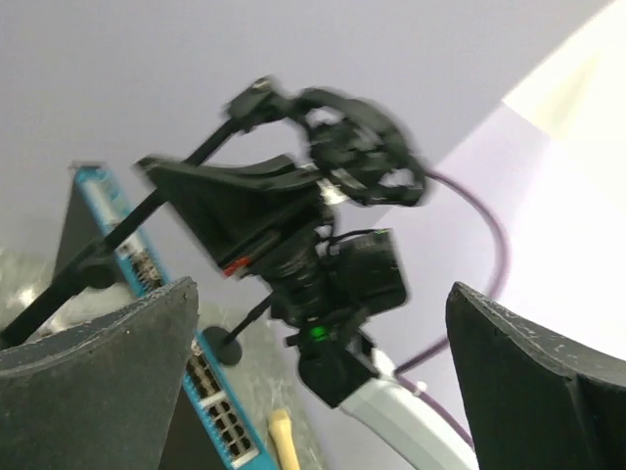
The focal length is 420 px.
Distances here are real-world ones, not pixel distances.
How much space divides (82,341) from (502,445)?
96 millimetres

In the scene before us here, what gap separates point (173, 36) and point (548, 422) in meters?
0.71

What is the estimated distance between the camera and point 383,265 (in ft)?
1.19

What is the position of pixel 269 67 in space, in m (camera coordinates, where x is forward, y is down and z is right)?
(0.745, -0.293, -0.074)

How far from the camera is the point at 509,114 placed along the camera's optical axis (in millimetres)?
1034

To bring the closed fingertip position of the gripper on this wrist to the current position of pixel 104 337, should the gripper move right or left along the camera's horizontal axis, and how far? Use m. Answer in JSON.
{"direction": "left", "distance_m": 0.048}

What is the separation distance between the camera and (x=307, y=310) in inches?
14.93

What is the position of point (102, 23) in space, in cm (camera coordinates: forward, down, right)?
(60.8, -29.5, -29.4)

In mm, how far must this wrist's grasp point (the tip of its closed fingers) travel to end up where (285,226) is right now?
170

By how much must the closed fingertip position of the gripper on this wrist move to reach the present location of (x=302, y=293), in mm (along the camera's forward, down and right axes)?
(217, 32, -12)

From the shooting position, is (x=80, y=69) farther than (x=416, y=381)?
No

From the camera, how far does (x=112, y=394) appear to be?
9.5cm

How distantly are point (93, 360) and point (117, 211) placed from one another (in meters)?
0.51

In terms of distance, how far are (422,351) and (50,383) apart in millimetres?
948

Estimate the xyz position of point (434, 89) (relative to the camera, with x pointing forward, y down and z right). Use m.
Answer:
(0.928, -0.325, 0.274)

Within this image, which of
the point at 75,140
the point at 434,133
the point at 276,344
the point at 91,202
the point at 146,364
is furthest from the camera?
the point at 276,344

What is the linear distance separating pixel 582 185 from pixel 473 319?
0.95 metres

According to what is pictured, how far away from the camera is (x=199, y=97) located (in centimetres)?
73.2

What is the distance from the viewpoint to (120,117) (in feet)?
2.31

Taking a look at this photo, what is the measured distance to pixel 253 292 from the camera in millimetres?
1150

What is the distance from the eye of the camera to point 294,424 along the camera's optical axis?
3.214 ft

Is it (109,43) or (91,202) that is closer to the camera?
(91,202)

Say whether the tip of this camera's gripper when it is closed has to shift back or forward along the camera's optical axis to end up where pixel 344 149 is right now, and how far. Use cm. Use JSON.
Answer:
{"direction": "forward", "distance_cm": 9.5}

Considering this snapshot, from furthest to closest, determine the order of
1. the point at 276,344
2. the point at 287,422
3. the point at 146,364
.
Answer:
the point at 276,344
the point at 287,422
the point at 146,364

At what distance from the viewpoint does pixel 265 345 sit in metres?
1.13

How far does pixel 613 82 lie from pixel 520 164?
27.8 cm

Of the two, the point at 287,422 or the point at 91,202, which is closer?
the point at 91,202
